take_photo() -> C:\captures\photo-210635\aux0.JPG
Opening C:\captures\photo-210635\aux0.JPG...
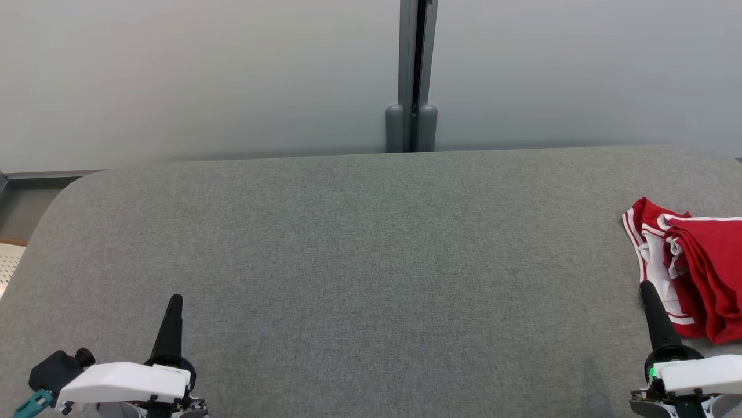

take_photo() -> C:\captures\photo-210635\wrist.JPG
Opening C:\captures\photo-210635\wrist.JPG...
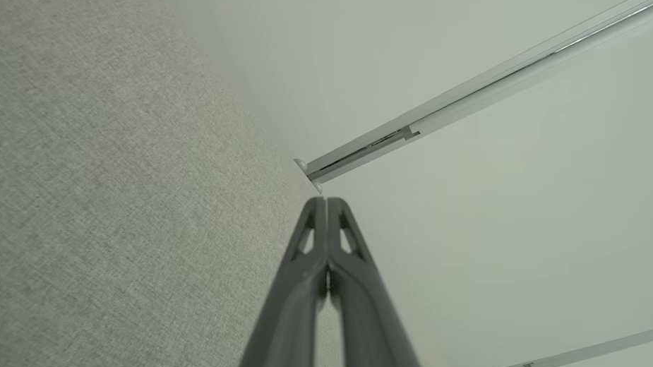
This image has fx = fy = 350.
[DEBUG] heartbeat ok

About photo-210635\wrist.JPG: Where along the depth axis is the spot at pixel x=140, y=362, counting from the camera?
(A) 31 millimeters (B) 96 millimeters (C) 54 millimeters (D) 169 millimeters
(D)
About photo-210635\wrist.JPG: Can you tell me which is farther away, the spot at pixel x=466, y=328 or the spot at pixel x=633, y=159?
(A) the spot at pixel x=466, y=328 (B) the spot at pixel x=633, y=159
(A)
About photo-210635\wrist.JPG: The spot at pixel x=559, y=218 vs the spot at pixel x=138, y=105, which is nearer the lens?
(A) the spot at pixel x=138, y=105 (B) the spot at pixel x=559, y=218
(A)
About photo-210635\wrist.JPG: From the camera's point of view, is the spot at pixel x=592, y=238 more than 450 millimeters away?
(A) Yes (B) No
(A)
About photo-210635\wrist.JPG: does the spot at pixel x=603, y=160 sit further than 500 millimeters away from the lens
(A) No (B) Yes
(B)
